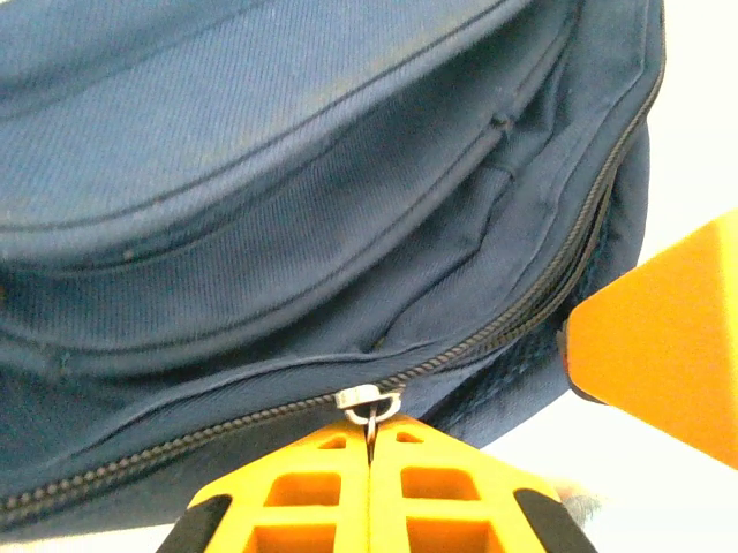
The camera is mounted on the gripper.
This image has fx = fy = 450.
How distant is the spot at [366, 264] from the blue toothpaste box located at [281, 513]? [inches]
not in the image
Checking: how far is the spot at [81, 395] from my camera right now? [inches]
3.5 in
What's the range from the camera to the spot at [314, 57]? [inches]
3.8 in
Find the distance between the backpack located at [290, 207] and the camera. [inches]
4.2 in
